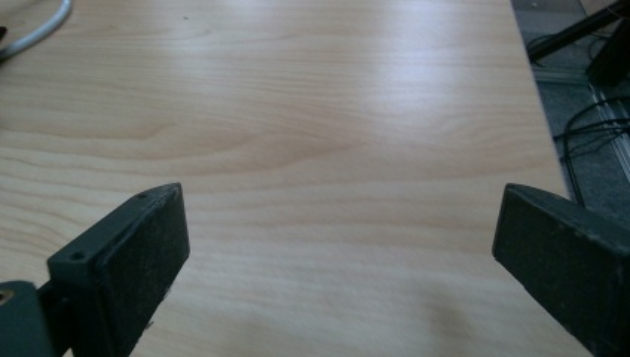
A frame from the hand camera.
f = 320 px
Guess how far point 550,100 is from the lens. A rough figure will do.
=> 113 cm
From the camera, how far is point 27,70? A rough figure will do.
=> 22 cm
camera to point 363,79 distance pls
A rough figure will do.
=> 20 cm
